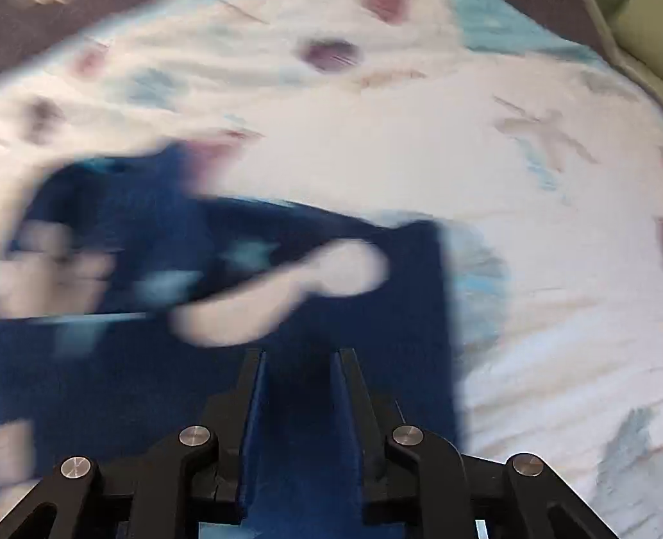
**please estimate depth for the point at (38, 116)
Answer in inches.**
~21.1 in

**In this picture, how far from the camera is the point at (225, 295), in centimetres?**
~15.5 cm

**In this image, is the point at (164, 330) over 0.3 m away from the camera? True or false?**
false

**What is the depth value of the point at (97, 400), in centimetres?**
~12.4 cm

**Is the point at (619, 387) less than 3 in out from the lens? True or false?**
false

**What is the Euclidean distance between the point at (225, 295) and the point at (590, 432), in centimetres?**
~17.4 cm

